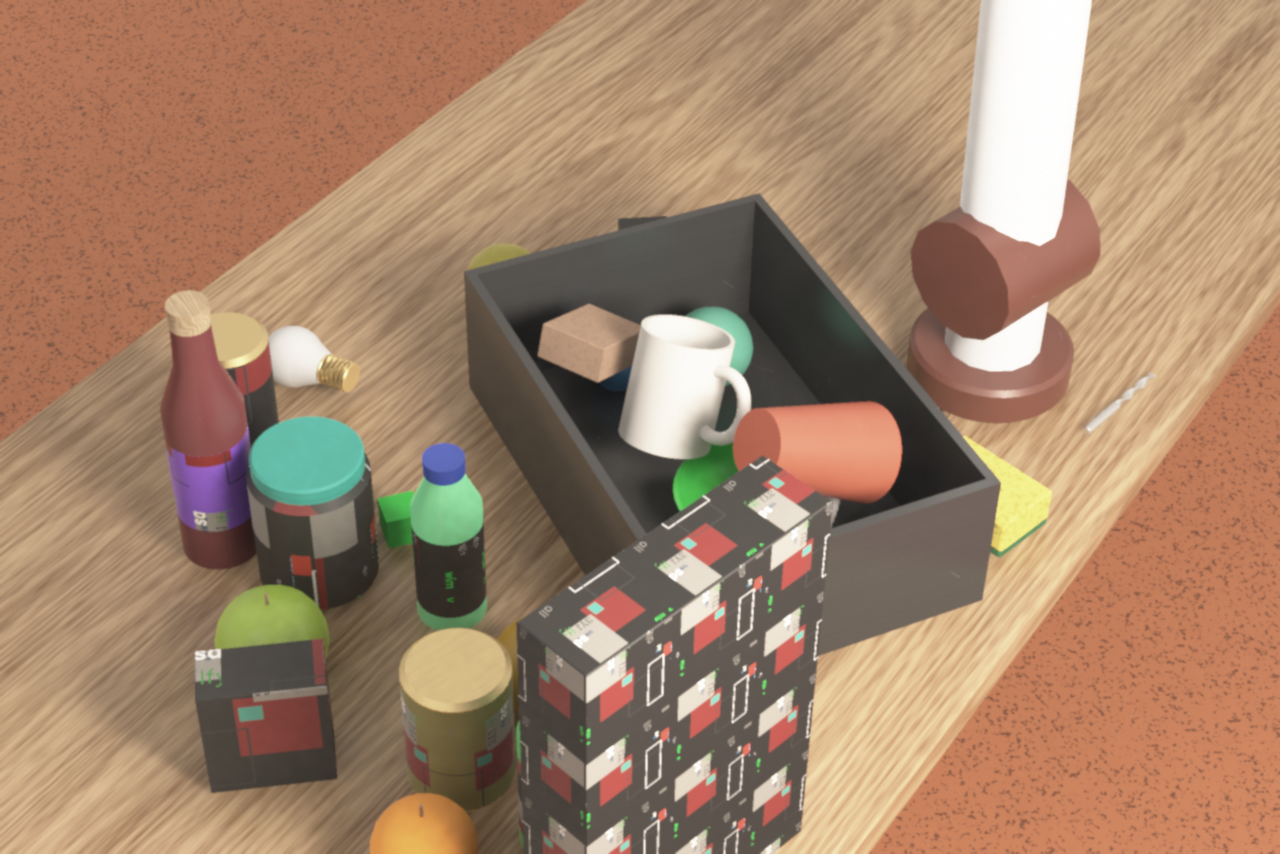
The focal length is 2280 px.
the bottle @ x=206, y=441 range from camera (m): 1.62
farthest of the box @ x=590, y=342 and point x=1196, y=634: point x=1196, y=634
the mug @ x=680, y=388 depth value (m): 1.70
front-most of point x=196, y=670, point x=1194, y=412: point x=196, y=670
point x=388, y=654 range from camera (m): 1.65
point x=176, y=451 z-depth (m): 1.64
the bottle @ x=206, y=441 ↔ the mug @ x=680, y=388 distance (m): 0.35
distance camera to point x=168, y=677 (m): 1.63
